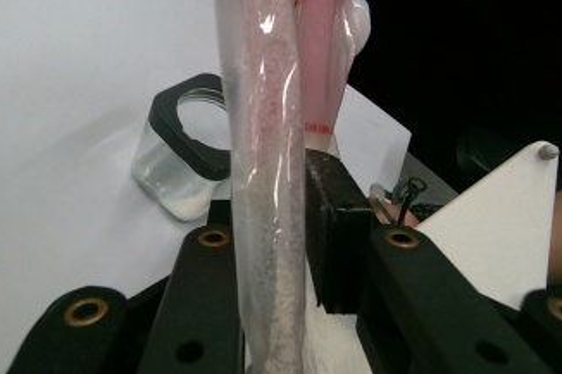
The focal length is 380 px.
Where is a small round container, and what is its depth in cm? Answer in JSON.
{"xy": [178, 166], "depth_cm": 26.1}
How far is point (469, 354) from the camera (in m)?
0.05
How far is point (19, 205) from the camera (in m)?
0.26
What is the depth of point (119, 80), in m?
0.35
